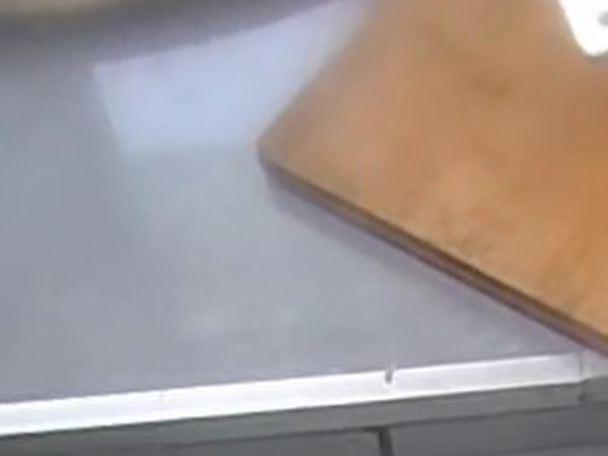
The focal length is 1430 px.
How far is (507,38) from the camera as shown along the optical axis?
68.9 cm

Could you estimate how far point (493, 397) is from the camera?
0.601 metres

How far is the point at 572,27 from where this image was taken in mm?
691

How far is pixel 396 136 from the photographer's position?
0.663m

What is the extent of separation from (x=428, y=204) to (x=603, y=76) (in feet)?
0.368

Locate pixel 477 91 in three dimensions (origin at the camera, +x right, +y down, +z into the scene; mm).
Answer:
(81, -65, 676)

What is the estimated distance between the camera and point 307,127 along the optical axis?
0.671 m

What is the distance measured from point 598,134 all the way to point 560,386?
127mm

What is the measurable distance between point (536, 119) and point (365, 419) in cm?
16.1

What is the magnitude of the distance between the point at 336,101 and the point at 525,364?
161 millimetres

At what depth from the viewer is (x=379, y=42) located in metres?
0.705

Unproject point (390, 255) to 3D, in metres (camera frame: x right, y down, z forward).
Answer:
(0.039, 0.012, 0.647)

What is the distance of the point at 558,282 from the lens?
0.597 m

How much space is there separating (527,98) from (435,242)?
0.319 ft

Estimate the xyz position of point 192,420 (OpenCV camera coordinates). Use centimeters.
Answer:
(-4.4, 7.8, 61.0)

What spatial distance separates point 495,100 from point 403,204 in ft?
0.253

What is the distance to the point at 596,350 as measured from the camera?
587mm

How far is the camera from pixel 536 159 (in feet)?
2.127
